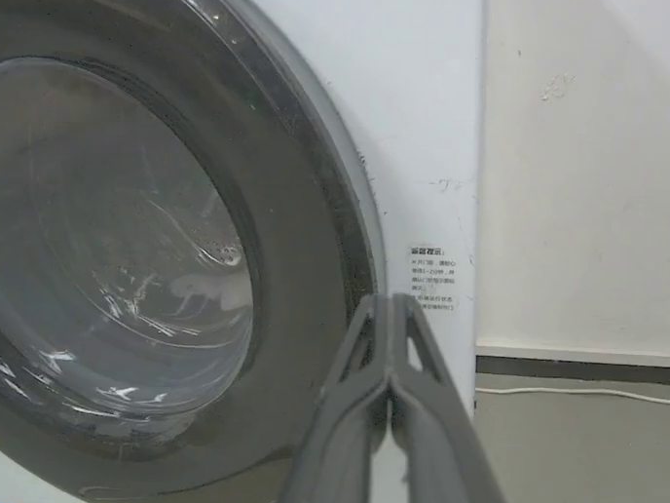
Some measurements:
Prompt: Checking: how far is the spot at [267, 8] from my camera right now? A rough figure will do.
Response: 29 centimetres

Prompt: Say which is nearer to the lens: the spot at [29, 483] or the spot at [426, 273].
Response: The spot at [426, 273]

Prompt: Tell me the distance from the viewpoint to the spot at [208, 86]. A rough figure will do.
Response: 27 centimetres

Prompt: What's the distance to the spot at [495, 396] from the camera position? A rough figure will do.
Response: 90 centimetres

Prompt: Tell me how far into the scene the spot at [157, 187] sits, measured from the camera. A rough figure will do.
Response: 39 centimetres

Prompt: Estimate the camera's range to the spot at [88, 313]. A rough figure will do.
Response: 48 centimetres

